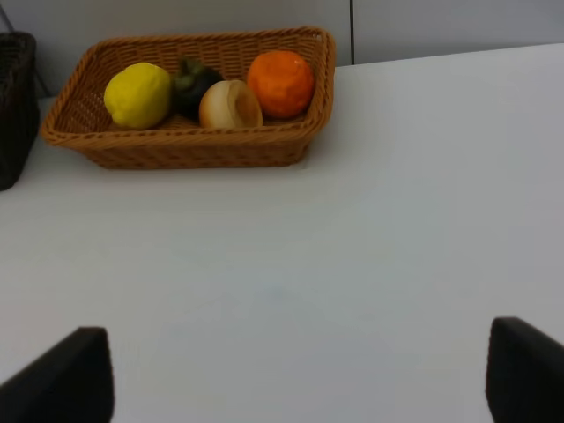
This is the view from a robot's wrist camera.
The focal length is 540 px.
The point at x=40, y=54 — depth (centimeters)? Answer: roughly 69.6 centimeters
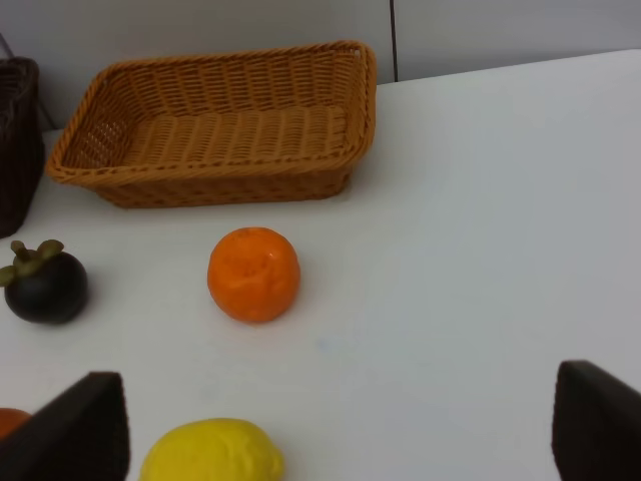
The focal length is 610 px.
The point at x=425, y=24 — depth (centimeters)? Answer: roughly 64.4 centimeters
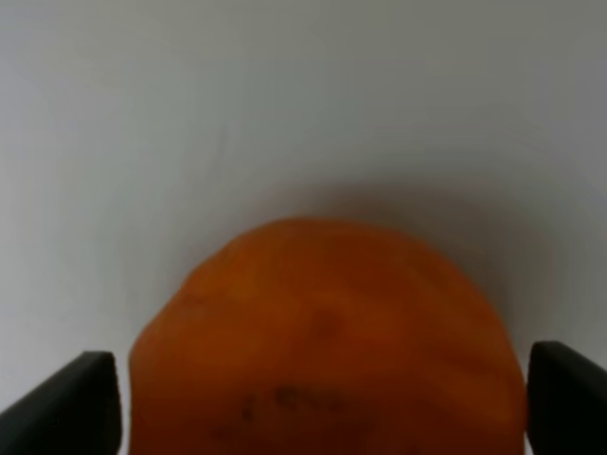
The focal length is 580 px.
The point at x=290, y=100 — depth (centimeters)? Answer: roughly 14.4 centimeters
